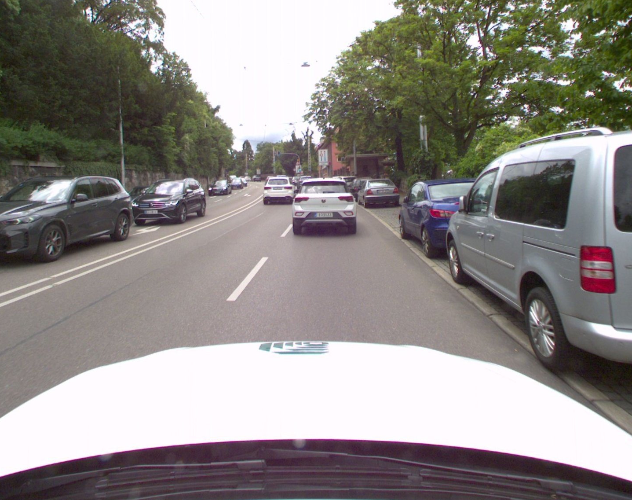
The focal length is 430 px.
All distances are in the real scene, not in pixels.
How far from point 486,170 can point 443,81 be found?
40.8ft

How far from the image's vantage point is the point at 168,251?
9309 mm

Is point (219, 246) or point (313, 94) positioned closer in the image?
point (219, 246)

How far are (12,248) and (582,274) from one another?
341 inches

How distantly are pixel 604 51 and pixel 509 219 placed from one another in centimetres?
382

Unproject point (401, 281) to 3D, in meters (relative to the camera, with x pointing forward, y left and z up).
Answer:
(6.46, -1.22, -0.42)

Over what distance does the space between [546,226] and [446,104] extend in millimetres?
17712

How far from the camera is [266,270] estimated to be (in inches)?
289

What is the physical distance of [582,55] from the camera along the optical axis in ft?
19.8

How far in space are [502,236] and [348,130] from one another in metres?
31.7

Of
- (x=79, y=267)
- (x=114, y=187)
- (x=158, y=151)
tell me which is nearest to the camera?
(x=79, y=267)

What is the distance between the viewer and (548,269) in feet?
11.3

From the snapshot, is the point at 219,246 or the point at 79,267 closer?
the point at 79,267

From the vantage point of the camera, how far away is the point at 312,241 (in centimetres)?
1067

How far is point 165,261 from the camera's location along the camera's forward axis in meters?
8.13

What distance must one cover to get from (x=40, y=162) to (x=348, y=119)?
1868cm

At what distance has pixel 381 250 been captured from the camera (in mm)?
9266

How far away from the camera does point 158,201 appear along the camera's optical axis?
14771 mm

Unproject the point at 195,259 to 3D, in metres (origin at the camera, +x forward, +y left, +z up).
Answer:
(8.36, 2.39, -0.17)

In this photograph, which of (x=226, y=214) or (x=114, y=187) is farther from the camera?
(x=226, y=214)

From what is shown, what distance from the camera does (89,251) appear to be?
9.55m

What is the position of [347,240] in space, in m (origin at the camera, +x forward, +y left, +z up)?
(10.61, -0.75, 0.24)

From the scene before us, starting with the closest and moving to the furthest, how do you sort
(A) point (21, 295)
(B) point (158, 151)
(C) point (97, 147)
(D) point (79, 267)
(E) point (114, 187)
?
1. (A) point (21, 295)
2. (D) point (79, 267)
3. (E) point (114, 187)
4. (C) point (97, 147)
5. (B) point (158, 151)
